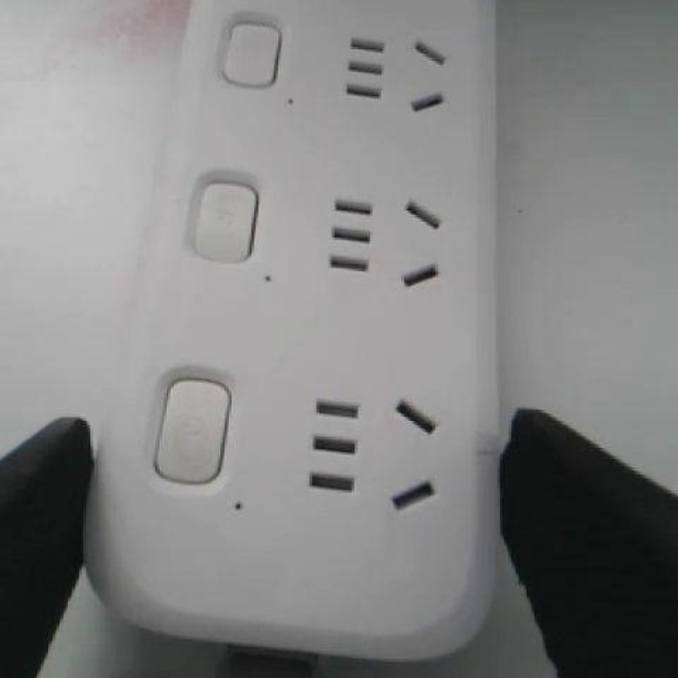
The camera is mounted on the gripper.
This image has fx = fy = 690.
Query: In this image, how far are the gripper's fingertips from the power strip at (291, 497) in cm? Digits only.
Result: 1.4
